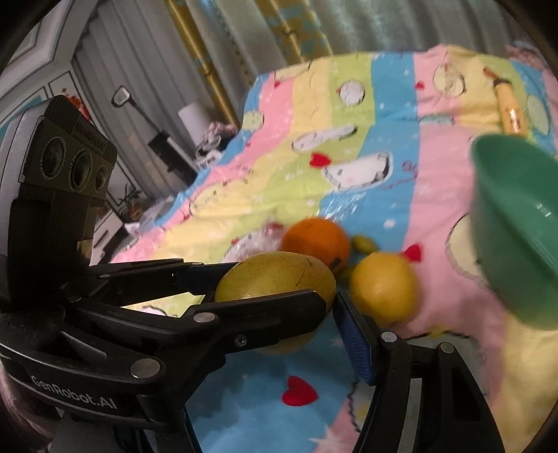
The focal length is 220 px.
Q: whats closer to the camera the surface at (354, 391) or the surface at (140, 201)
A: surface at (354, 391)
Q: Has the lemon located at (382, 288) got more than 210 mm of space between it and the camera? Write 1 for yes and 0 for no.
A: 0
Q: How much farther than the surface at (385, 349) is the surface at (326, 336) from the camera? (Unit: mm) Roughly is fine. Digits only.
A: 96
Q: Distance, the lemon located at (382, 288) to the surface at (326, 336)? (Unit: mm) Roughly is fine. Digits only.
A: 63
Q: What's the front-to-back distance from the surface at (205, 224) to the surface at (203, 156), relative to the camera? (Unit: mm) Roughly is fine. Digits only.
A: 426
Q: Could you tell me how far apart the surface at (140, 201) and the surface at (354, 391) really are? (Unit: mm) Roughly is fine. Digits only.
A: 2606
